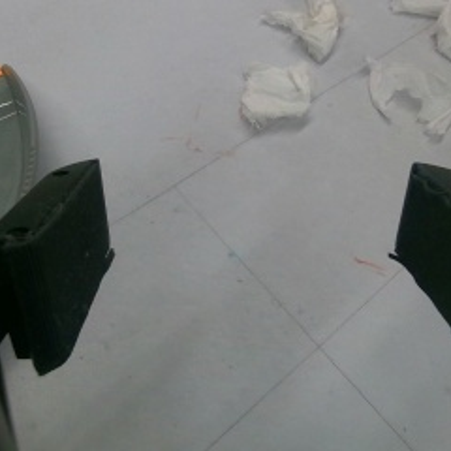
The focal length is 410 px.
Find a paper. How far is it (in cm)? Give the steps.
Location: (280, 87)
Edges: (243, 95), (311, 95)
Apparent size = 311 - 243 = 68 px
Actual size ≈ 3.6 cm
Depth = focal length * actual size / apparent size = 410 * 3.6 / 68 = 21.7 cm
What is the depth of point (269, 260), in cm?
17.0
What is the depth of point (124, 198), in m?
0.183
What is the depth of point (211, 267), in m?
0.167
